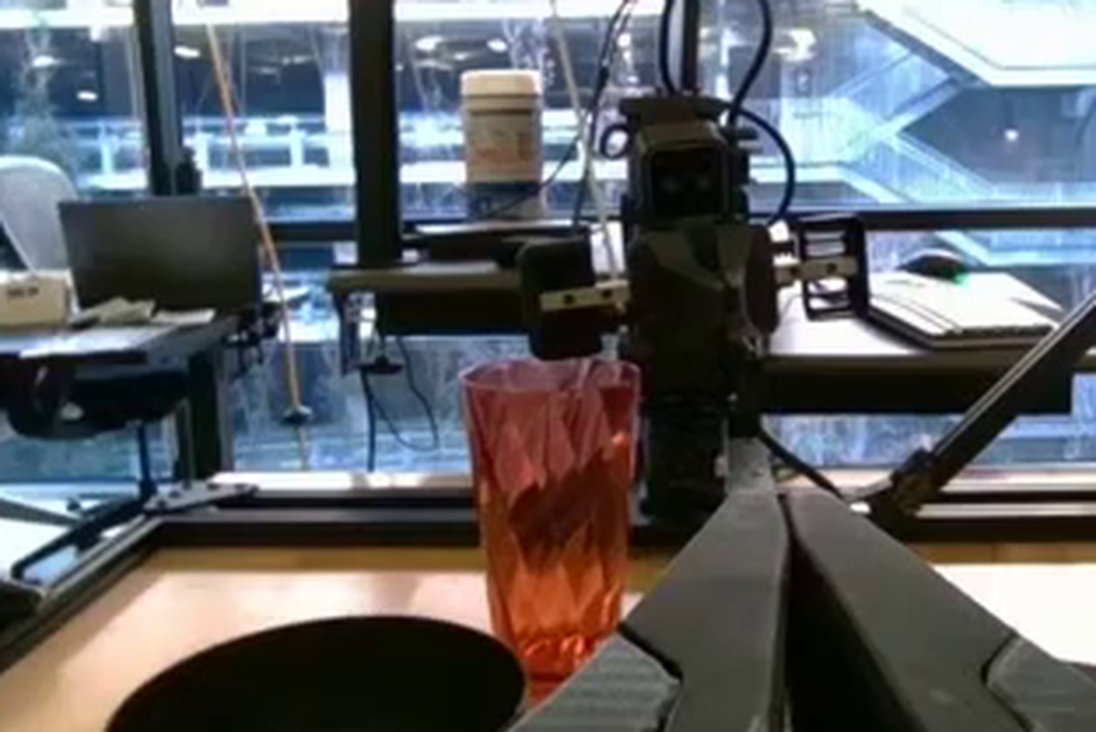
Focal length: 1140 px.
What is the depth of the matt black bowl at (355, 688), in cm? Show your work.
Real span ≈ 15.3 cm
Edge pixels: (141, 688), (523, 688)
Span in the image = 523 − 141 = 382 px
Distance = focal length × real span / span in the image = 1140 × 15.3 / 382 = 45.7 cm
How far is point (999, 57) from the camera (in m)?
3.285
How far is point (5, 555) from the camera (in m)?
2.725
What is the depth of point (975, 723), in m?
0.062
